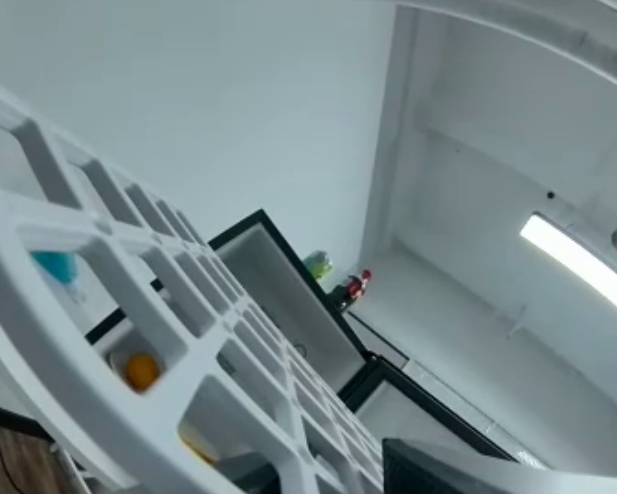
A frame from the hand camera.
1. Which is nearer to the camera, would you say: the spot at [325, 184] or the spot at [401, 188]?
Should be the spot at [325, 184].
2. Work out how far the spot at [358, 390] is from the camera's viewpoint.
I'd say 48 centimetres.
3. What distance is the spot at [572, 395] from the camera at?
Looks like 178 centimetres.
